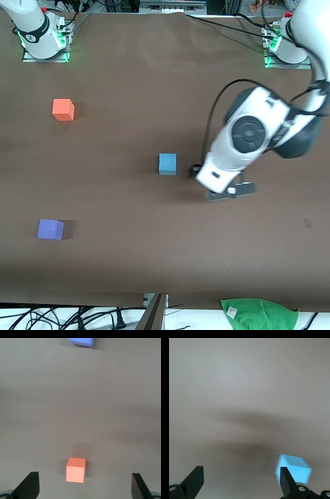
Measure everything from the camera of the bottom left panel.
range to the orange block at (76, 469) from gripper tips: 0.40 meters
